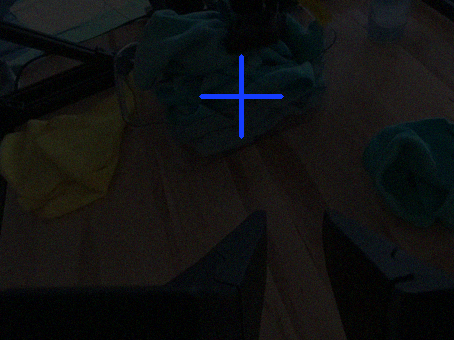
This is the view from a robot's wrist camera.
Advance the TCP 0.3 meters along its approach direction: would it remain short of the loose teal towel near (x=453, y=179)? no
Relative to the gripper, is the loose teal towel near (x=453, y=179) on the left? no
